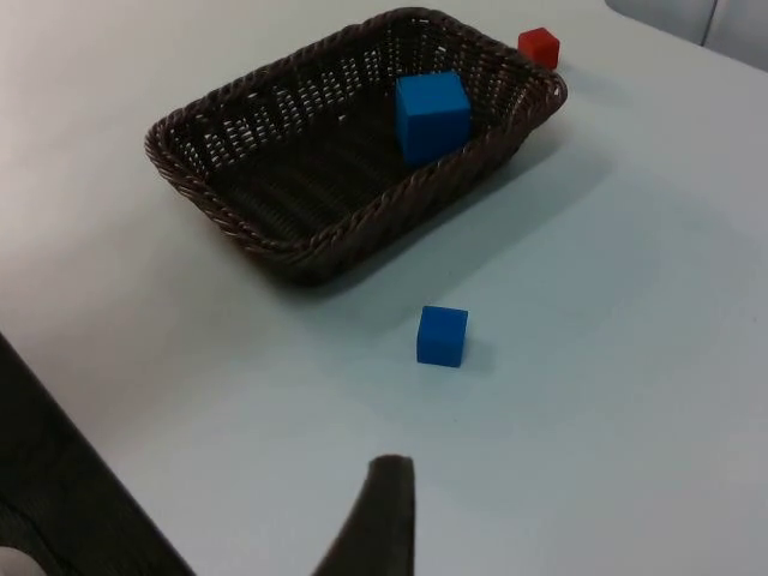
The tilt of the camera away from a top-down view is 43 deg.
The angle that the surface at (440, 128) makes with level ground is 88 deg.
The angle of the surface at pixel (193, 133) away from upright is 20 deg.
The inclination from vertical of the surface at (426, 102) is 88 deg.
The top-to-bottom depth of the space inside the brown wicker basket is 2.3 inches.
